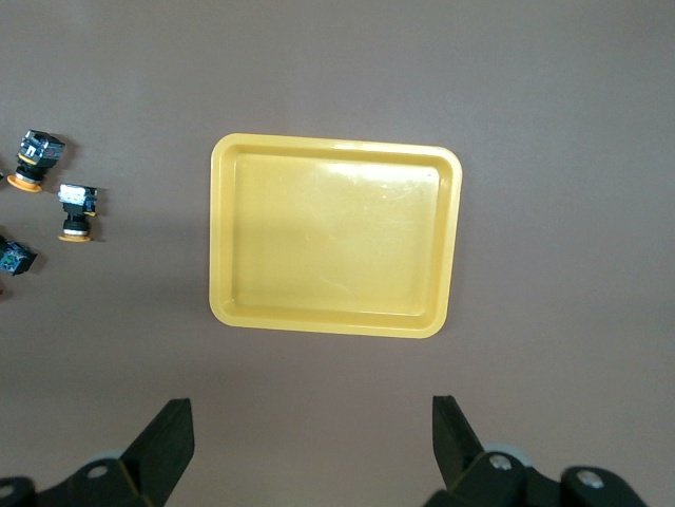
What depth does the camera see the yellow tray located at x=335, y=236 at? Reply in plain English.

From the lens, the yellow tray located at x=335, y=236 is about 22.9 inches away.

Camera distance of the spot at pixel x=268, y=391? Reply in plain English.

Seen from the camera, the spot at pixel x=268, y=391 lies at a depth of 24.4 inches.

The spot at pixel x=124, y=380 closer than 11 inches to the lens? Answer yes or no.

no

